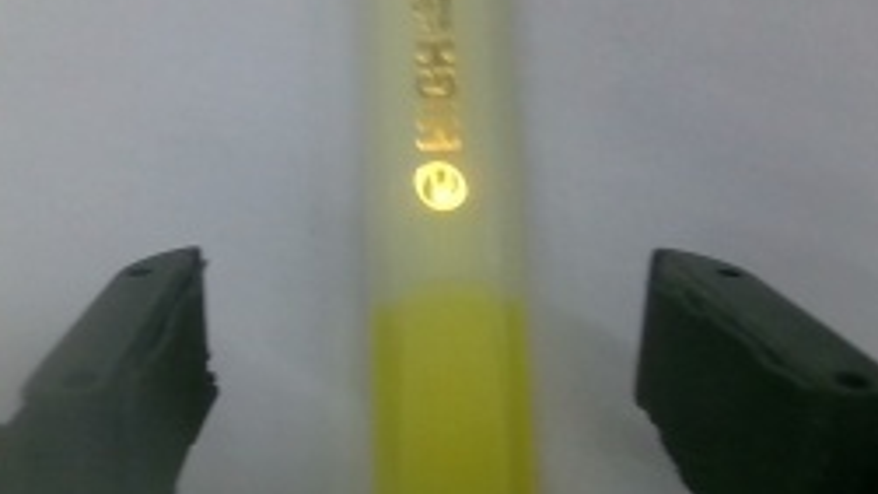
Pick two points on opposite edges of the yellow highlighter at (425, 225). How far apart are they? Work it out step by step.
Actual span ≈ 2.4 cm
Opposite edges: (368, 228), (518, 221)
Span in the image = √((518 - 368)² + (228 - 221)²) = 150 px
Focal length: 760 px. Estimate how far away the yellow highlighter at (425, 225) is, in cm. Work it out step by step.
Distance from the camera = focal length × actual span / span in the image = 760 × 2.4 / 150 = 12.2 cm
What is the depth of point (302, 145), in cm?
13.8
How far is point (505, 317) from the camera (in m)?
0.117
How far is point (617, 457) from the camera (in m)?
0.122
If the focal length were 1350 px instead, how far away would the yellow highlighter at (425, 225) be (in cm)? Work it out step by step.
Distance from the camera = focal length × actual span / span in the image = 1350 × 2.4 / 150 = 21.6 cm
